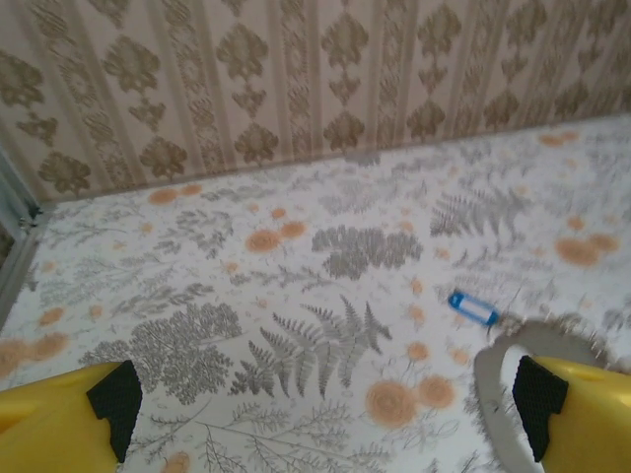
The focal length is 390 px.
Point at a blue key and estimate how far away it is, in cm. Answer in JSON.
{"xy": [473, 308], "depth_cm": 38.7}
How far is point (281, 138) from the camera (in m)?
0.605
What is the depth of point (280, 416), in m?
0.316
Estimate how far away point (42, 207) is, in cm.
56.9
